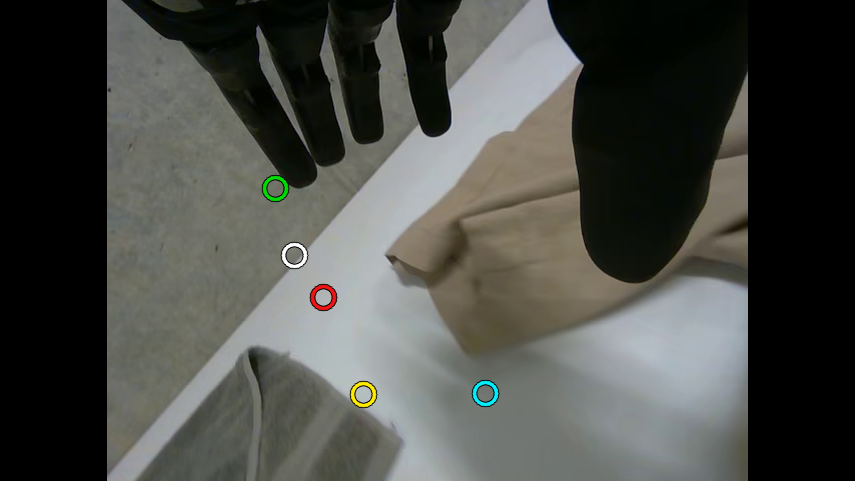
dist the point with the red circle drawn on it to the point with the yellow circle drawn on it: 187 mm
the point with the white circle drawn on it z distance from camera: 629 mm
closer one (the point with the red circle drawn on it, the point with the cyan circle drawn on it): the point with the cyan circle drawn on it
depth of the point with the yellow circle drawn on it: 298 mm
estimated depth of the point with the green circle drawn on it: 601 mm
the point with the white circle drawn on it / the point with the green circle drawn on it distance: 108 mm
